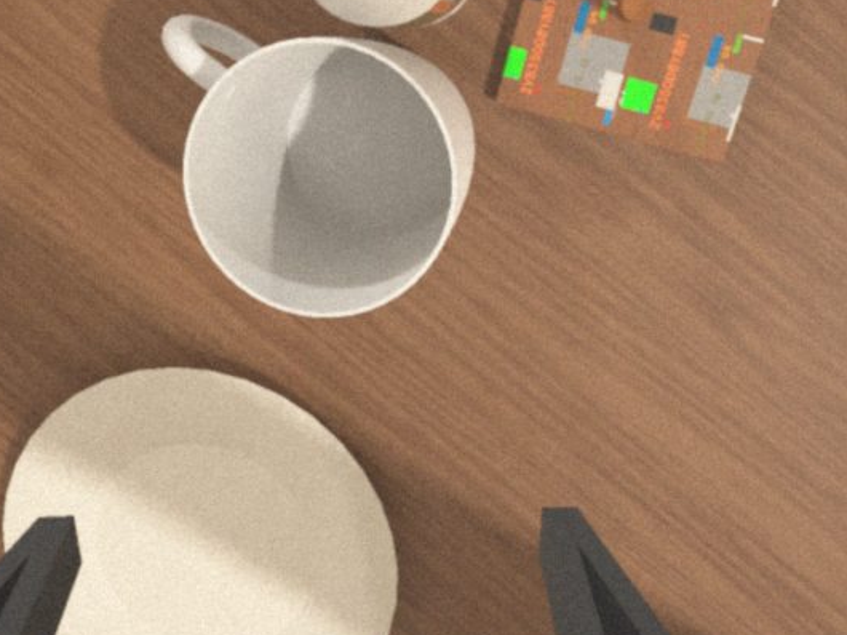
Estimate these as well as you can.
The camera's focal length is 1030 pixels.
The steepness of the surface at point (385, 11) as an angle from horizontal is 60 degrees.
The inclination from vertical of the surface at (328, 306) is 1 degree.
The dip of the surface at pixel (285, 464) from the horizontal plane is 21 degrees.
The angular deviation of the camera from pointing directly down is 17 degrees.
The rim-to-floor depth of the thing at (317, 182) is 111 mm.
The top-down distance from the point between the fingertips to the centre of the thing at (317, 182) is 51 mm.
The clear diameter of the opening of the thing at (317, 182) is 88 mm.
